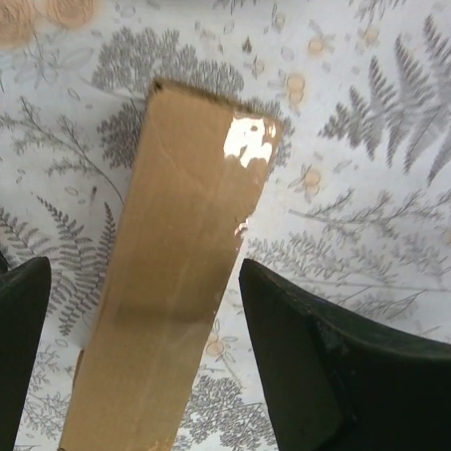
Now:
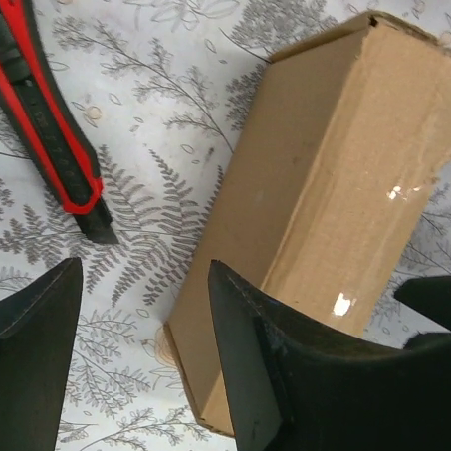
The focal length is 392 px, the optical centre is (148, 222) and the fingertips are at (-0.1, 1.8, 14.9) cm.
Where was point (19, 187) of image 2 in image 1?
out of view
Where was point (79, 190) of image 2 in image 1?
out of view
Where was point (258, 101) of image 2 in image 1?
[130, 137]
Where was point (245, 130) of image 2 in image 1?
[123, 166]
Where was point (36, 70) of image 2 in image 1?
out of view
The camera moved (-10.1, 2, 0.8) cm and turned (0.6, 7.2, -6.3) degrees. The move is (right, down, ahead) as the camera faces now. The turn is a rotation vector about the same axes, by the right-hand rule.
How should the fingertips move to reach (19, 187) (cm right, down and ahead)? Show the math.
In image 1: out of view, so can't triangulate
Depth by eye: about 22.9 cm
Right of the camera = (x - centre x) * depth / focal length = (19 - 148) * 22.9 / 392 = -7.5 cm
Down from the camera = (y - centre y) * depth / focal length = (187 - 222) * 22.9 / 392 = -2.0 cm
Offset = (right, down, depth) - fingertips = (-7.5, -2.0, 22.9) - (-0.1, 1.8, 14.9) = (-7.4, -3.8, 8.0) cm
Between the fingers? no
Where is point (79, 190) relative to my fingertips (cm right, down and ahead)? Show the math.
In image 1: out of view, so can't triangulate
Depth by eye: about 22.1 cm
Right of the camera = (x - centre x) * depth / focal length = (79 - 148) * 22.1 / 392 = -3.9 cm
Down from the camera = (y - centre y) * depth / focal length = (190 - 222) * 22.1 / 392 = -1.8 cm
Offset = (right, down, depth) - fingertips = (-3.9, -1.8, 22.1) - (-0.1, 1.8, 14.9) = (-3.8, -3.6, 7.2) cm
Between the fingers? no
